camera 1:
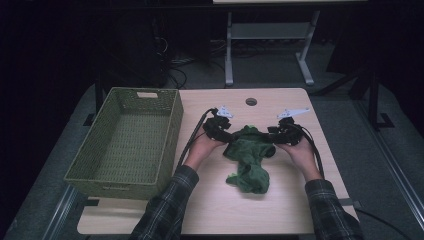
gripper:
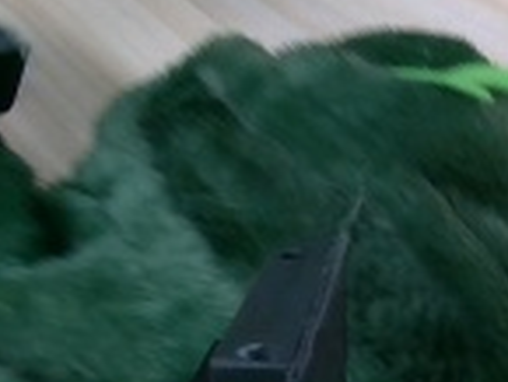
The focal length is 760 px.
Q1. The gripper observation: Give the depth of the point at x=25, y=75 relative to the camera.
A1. About 24.5 cm.

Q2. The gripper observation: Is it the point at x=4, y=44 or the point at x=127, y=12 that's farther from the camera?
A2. The point at x=127, y=12.

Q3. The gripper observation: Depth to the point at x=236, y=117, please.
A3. About 13.7 cm.

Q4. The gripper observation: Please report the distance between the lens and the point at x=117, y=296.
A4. About 13.6 cm.

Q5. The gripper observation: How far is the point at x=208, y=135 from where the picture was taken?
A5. About 14.2 cm.

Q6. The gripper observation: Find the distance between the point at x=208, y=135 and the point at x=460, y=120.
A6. About 4.5 cm.

